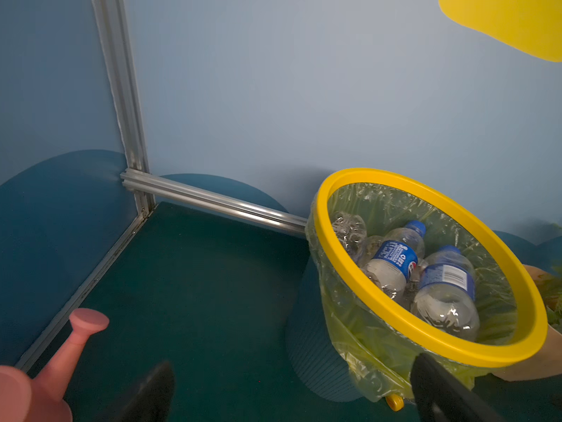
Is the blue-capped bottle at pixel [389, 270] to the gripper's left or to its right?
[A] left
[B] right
B
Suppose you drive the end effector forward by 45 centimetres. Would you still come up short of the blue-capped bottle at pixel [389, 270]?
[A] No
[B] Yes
A
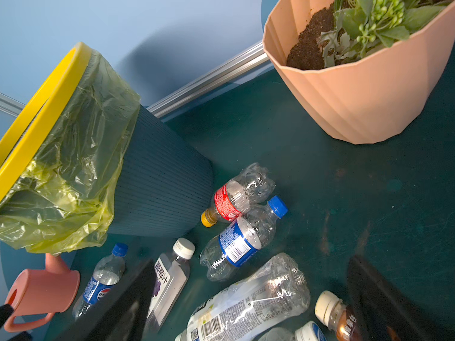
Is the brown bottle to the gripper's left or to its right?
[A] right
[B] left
A
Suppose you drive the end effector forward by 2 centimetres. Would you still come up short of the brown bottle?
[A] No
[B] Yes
B
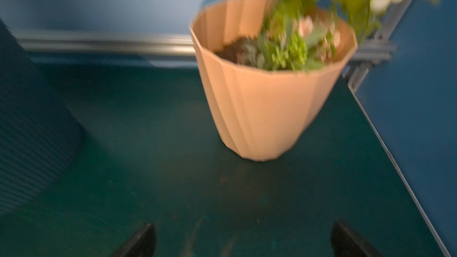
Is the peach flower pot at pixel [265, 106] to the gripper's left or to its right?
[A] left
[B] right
B
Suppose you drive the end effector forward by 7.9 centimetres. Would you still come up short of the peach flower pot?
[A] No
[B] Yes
B
